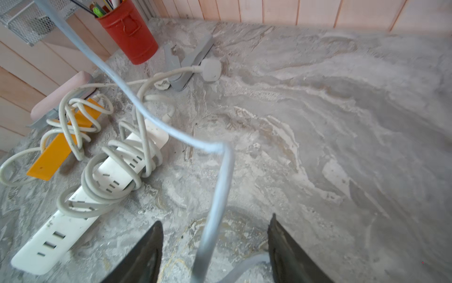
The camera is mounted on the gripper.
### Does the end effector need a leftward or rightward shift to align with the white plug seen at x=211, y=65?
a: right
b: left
b: left

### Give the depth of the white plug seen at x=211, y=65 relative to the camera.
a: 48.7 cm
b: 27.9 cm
b: 27.9 cm

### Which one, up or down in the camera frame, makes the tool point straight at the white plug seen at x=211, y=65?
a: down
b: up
b: up

